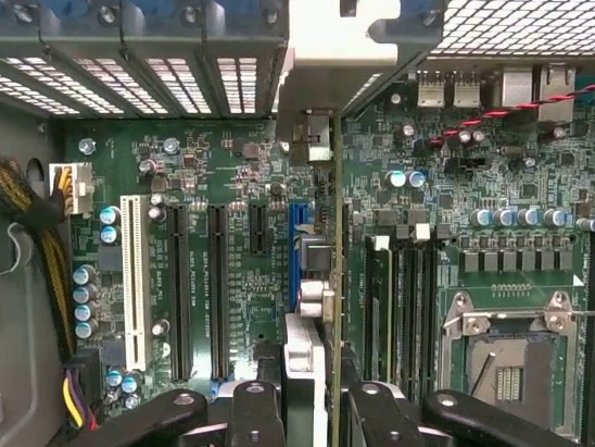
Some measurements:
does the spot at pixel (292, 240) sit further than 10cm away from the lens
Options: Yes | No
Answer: Yes
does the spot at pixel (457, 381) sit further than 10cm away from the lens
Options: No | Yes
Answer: Yes
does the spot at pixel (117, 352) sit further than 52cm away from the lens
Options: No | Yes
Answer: No
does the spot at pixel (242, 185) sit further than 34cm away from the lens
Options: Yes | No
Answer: No
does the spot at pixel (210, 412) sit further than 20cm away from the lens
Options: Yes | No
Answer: No
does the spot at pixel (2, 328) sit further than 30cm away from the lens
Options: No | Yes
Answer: No
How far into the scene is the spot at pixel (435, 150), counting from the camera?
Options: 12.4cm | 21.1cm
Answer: 21.1cm
